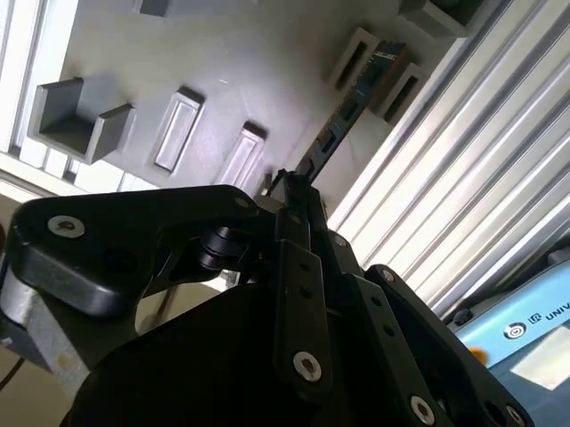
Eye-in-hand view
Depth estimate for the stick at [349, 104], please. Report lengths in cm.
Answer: 15.7 centimeters
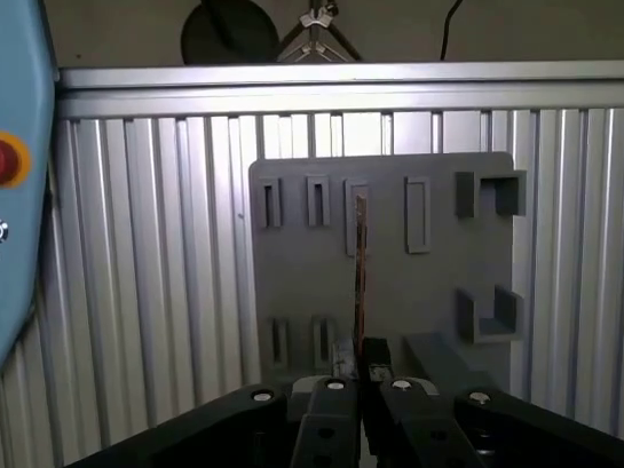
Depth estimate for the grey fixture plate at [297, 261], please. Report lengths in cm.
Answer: 35.4 centimeters
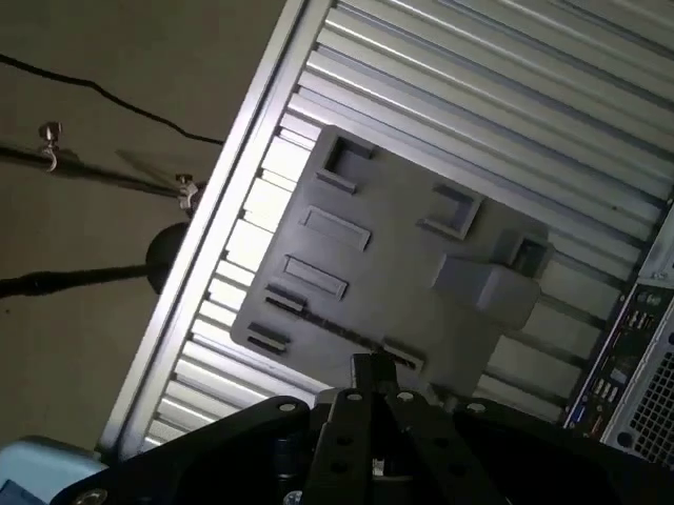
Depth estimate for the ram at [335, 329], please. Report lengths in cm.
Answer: 35.9 centimeters
